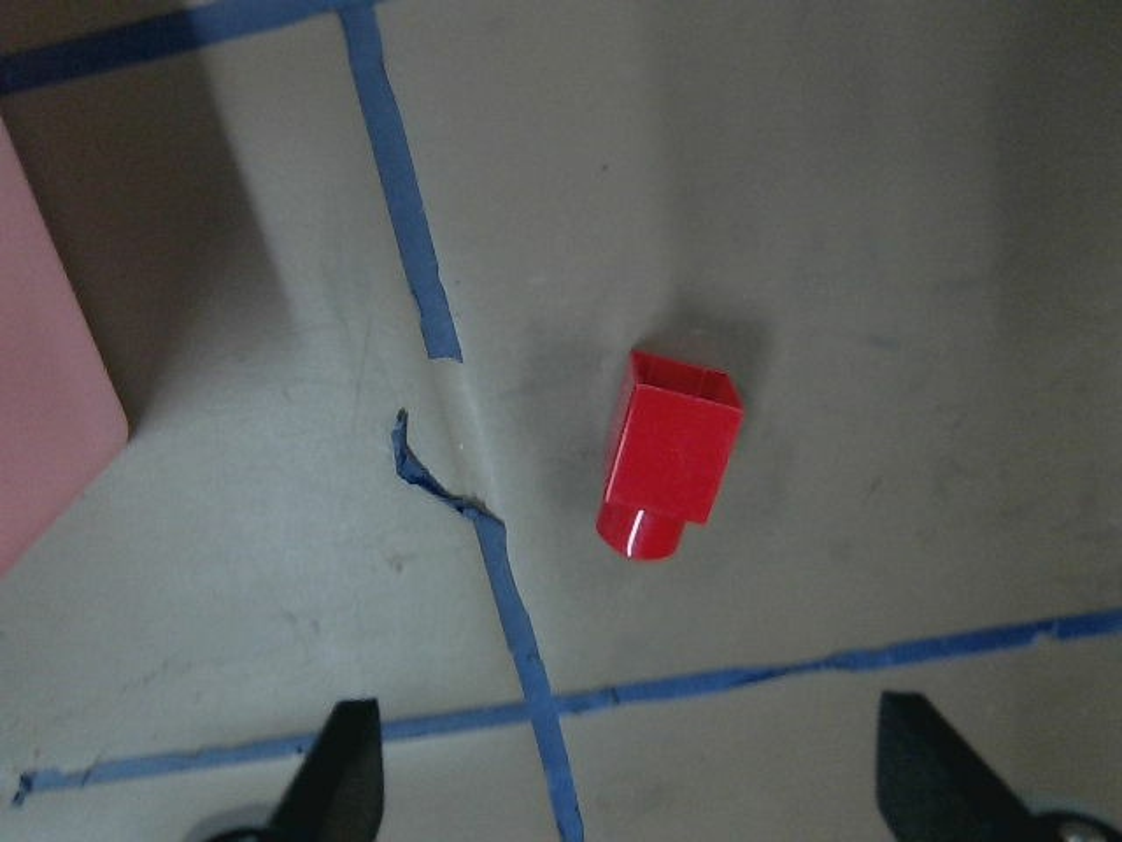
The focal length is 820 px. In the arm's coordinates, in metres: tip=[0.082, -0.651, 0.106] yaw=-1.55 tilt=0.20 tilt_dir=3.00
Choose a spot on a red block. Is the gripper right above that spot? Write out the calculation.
Red block: at (679, 416)
Going straight down, the gripper lands at: (613, 527)
Gap right in the image ≈ 0.018 m
Gap up in the image ≈ 0.038 m
Image right, in the arm's axes = (cos(yaw), sin(yaw)) = (cos(-1.55), sin(-1.55)) = (0.021, -1.000)
Image up, in the arm's axes = (-sin(yaw), cos(yaw)) = (1.000, 0.021)
Move = gap right × image right + gap up × image up = 0.018 × (0.021, -1.000) + 0.038 × (1.000, 0.021) = (0.038, -0.017) m
New position = tip + move = (0.082, -0.651) + (0.038, -0.017) = (0.120, -0.668) m
Distance to move = √(0.038² + (-0.017)²) = 0.042 m
Lined up (within 0.02 m)? 0.042 ≥ 0.02, so no
